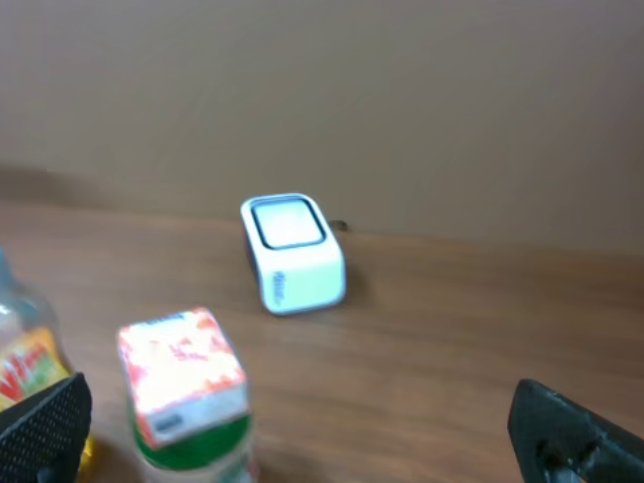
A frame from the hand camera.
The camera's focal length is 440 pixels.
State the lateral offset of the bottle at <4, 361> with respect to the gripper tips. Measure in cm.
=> Probably 16.2 centimeters to the left.
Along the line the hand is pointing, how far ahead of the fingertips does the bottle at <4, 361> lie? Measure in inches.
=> The bottle at <4, 361>: 4.5 inches.
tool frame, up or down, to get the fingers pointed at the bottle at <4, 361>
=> Move down.
